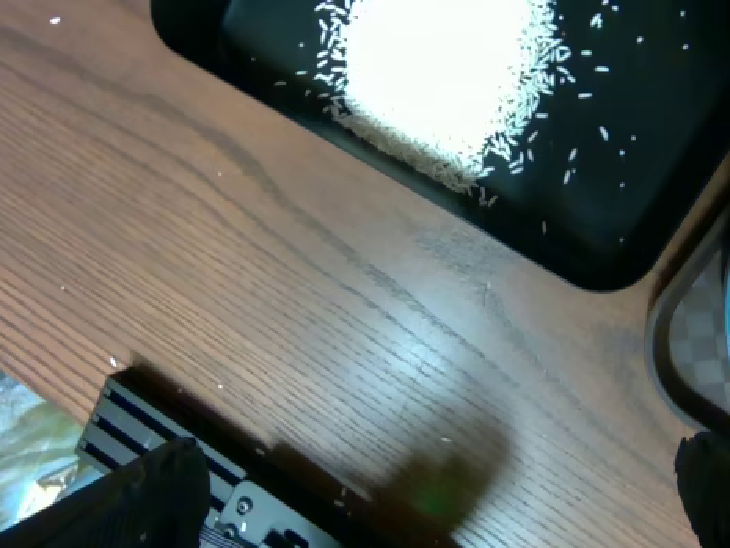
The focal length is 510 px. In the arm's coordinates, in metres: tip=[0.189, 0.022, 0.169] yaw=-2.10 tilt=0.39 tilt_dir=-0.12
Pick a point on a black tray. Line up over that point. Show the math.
Black tray: at (677, 94)
Where the gripper would land: (492, 315)
Error right in the image ≈ 0.087 m
Error up in the image ≈ 0.111 m
Image right, in the arm's axes = (cos(yaw), sin(yaw)) = (cos(-2.10), sin(-2.10)) = (-0.505, -0.863)
Image up, in the arm's axes = (-sin(yaw), cos(yaw)) = (0.863, -0.505)
Move = error right × image right + error up × image up = 0.087 × (-0.505, -0.863) + 0.111 × (0.863, -0.505) = (0.052, -0.131) m
New position = tip + move = (0.189, 0.022) + (0.052, -0.131) = (0.241, -0.109) m
Distance to move = √(0.052² + (-0.131)²) = 0.141 m
Lined up already (within 0.02 m)? 0.141 ≥ 0.02, so no
